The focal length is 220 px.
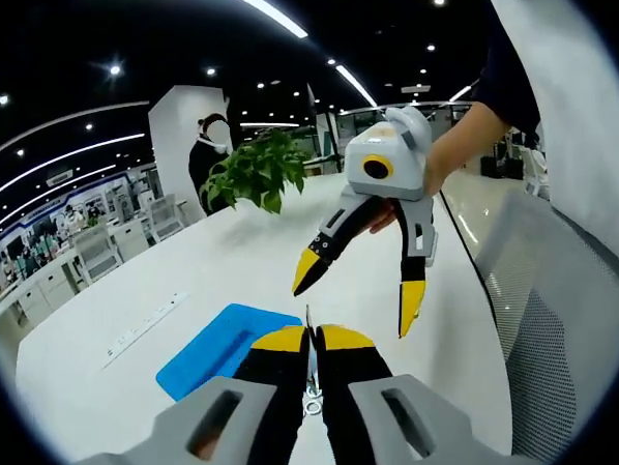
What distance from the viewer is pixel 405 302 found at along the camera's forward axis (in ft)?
0.531

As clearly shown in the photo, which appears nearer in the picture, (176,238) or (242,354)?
(242,354)

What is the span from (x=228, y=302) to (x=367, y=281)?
0.267 meters

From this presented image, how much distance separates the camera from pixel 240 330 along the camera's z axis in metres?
0.297

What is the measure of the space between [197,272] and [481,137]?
0.665 m

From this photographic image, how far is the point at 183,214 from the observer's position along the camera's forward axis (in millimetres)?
2610

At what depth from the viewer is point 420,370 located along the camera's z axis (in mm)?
189

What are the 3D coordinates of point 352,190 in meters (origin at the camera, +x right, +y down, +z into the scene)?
(0.048, -0.047, 0.237)

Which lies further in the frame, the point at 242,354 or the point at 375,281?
the point at 375,281

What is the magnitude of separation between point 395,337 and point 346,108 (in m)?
6.098

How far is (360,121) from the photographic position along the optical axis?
519.3 cm

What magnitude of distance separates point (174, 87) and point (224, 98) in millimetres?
1051

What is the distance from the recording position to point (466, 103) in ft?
13.276

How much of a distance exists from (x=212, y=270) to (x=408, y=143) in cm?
53.1

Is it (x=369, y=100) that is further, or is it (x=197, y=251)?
(x=369, y=100)

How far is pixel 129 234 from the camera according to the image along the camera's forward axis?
187.0cm

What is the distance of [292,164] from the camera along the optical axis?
683mm

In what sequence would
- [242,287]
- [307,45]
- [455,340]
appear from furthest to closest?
[307,45] → [242,287] → [455,340]

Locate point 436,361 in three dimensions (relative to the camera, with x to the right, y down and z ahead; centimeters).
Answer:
(14.8, 15.3, 19.1)

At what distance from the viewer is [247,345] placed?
278 millimetres

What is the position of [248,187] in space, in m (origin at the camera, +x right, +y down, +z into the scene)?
(-0.190, -0.139, 0.659)

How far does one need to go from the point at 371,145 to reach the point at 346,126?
235.69 inches

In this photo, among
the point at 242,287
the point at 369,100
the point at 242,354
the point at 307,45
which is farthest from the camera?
the point at 369,100
